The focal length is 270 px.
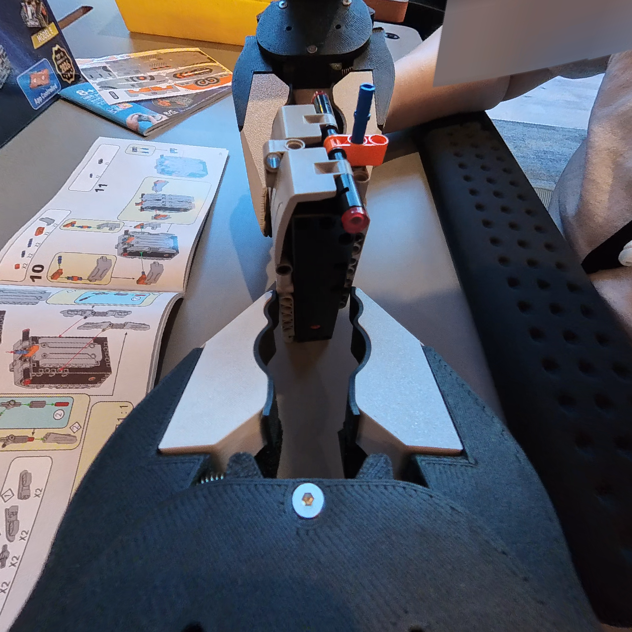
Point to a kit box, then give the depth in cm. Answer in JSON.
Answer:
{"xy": [27, 51], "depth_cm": 25.5}

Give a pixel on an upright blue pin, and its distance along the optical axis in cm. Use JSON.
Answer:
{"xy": [362, 109], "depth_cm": 8.2}

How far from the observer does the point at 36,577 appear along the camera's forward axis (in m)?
0.111

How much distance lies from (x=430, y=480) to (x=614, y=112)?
0.325m

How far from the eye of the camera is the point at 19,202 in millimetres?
215

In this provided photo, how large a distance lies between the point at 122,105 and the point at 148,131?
54mm

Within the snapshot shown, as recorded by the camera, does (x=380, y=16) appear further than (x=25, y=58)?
Yes

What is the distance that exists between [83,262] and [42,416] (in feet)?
0.344

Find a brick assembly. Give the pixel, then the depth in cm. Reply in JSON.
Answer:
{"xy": [316, 273], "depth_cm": 11.6}

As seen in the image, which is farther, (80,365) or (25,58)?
(25,58)

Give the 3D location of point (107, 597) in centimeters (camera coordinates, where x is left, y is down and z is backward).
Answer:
(3.1, 4.2, -4.0)

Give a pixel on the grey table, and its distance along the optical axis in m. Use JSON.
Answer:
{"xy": [403, 239], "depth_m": 0.238}

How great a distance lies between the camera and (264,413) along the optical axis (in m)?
0.071

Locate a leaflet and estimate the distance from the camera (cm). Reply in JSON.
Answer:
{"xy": [154, 85], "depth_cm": 32.5}

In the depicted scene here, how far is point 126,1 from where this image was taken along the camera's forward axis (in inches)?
14.74

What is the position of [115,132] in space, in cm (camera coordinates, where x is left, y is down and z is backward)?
(20.9, -19.1, -27.6)

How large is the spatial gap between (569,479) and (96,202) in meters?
0.368

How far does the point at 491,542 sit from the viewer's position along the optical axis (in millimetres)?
45

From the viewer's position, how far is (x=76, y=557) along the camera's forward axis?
4.7 centimetres

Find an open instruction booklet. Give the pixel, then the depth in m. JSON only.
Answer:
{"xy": [102, 239], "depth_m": 0.195}

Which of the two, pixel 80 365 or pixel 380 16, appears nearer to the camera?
pixel 80 365

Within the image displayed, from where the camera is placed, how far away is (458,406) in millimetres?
72

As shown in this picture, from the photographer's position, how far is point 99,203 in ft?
0.720
